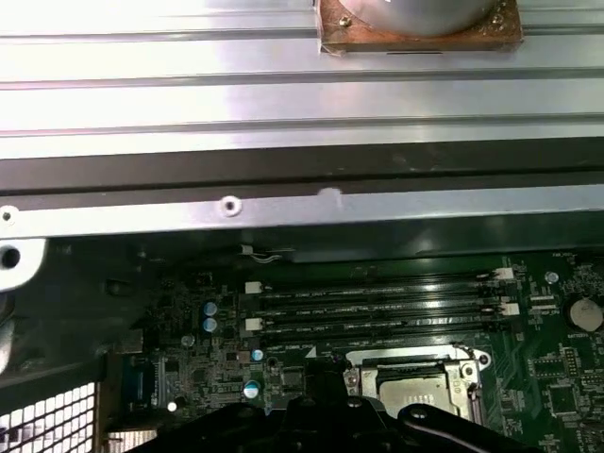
the surface at 243,156 depth from viewpoint: 9 cm
the surface at 575,303 camera distance: 23 cm
front-most of the surface at 312,52, the surface at 23,238: the surface at 23,238
nearer item, the surface at 172,48 vs the surface at 256,327: the surface at 256,327
